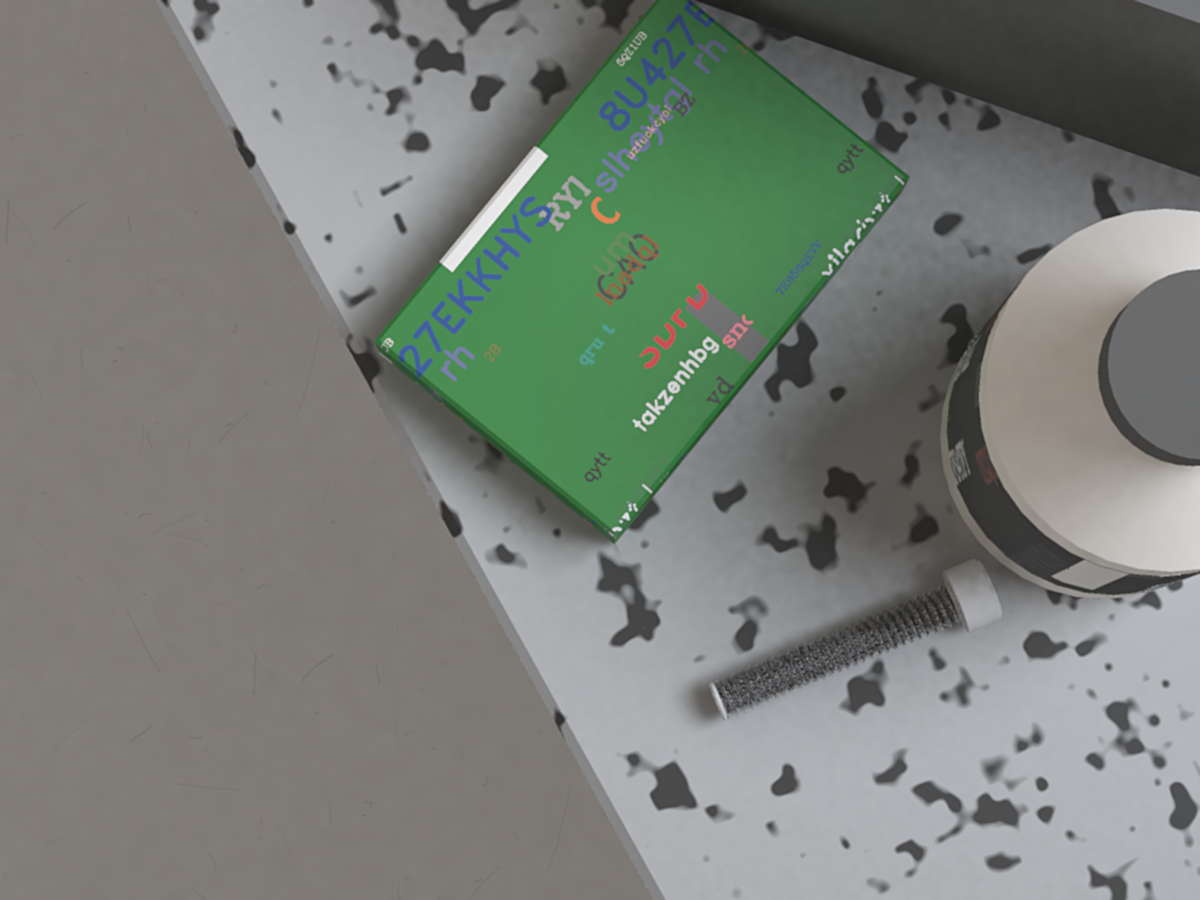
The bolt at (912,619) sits 29.7 inches from the camera.
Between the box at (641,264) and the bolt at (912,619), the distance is 3.3 inches.
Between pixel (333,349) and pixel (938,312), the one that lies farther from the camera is pixel (333,349).
